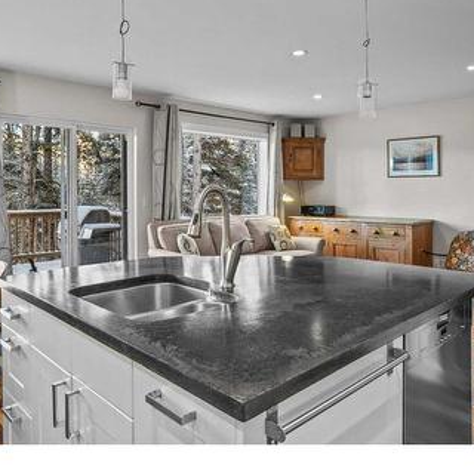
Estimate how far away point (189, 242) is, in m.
4.465
